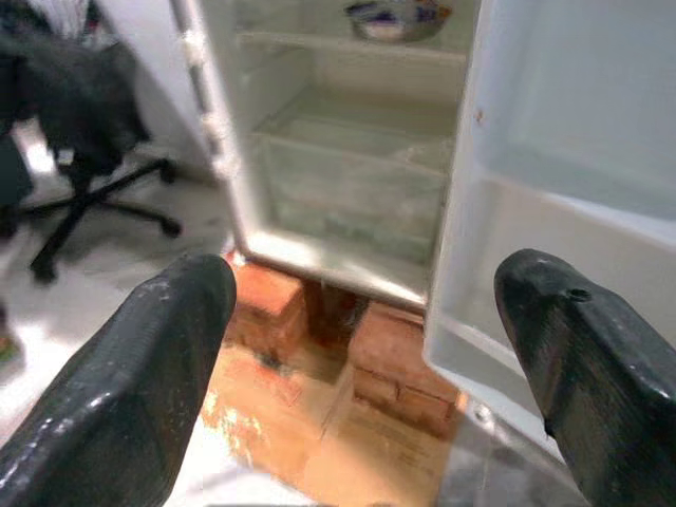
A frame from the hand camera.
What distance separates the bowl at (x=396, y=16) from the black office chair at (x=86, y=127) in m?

0.712 m

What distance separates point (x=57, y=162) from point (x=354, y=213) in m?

0.639 m

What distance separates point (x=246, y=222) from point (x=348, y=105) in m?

0.324 m

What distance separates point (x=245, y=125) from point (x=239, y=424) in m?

0.591 m

